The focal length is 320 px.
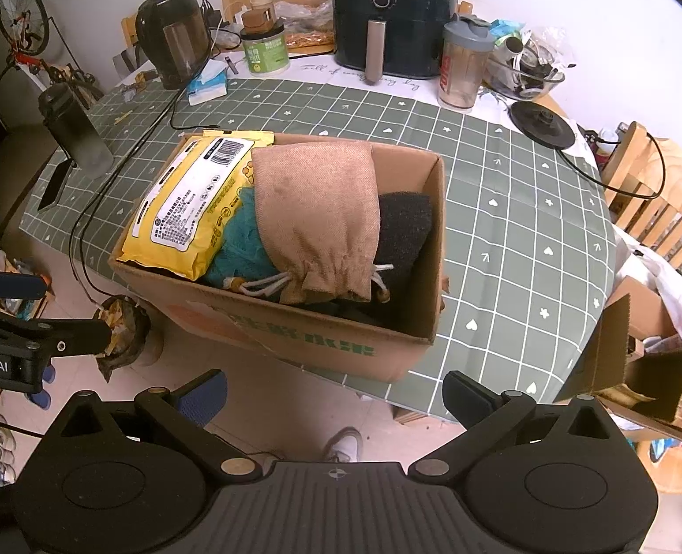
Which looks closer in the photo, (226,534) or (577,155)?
(226,534)

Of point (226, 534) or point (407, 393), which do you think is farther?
point (407, 393)

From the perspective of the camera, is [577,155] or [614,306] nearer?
[614,306]

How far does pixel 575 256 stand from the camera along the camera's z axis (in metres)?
0.404

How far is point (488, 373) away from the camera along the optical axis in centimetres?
34.1

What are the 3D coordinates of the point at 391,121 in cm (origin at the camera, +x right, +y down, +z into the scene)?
(9.1, -27.6, 54.0)

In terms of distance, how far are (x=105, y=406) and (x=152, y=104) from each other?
84.9 cm

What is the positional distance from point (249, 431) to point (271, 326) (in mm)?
944

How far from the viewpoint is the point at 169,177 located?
0.245m

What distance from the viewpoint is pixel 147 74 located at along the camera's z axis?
2.377 feet

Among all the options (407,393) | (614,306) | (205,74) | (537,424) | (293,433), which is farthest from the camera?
(293,433)

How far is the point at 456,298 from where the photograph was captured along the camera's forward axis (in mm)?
384

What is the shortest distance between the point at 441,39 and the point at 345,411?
41.98 inches

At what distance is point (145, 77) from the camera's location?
0.725 metres

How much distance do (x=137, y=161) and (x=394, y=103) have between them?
51.5 cm

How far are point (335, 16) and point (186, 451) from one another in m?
0.768

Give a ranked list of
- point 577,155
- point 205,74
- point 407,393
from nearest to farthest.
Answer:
point 407,393, point 577,155, point 205,74

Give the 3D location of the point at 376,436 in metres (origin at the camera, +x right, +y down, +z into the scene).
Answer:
(0.116, 0.516, 0.984)

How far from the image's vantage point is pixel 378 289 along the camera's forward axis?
0.230 m

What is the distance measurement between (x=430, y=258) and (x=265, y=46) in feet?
2.093

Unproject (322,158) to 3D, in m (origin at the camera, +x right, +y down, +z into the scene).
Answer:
(-0.014, -0.093, 0.247)

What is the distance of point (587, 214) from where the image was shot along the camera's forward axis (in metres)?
0.440

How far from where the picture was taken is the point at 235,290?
0.761ft
